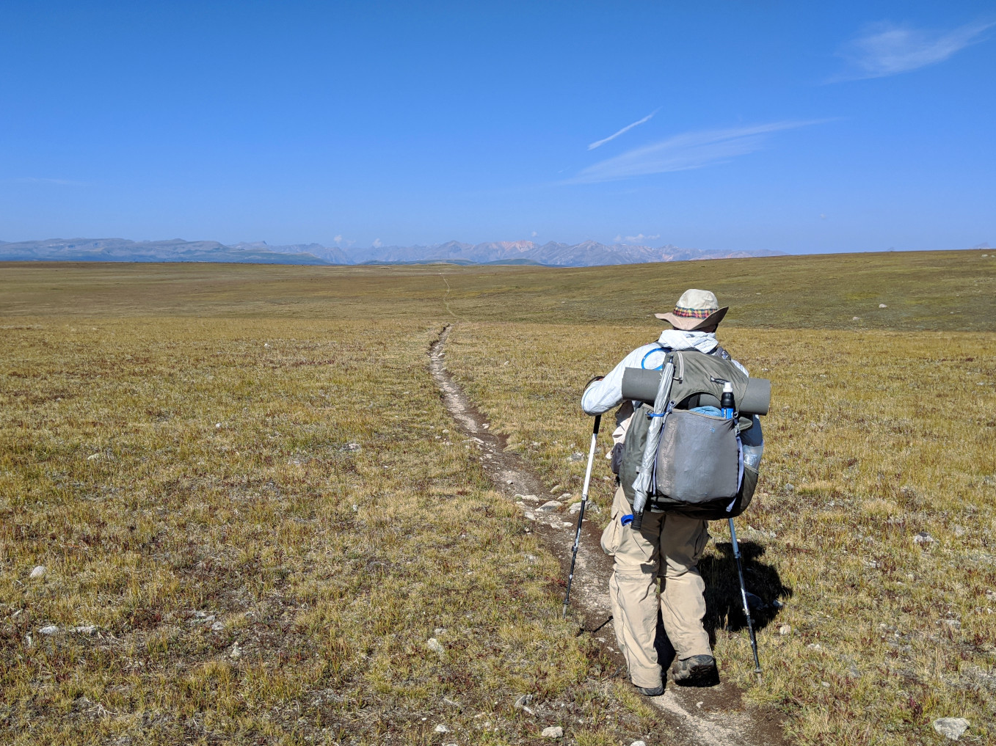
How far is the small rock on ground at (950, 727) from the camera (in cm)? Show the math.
Edges: (932, 723), (969, 723)
Real size ≈ 32.1 cm
Size in pixels = 969 - 932 = 37 px
Focal length ≈ 630 px
Distance = focal length × real size / size in pixels = 630 × 32.1 / 37 = 546.6 cm
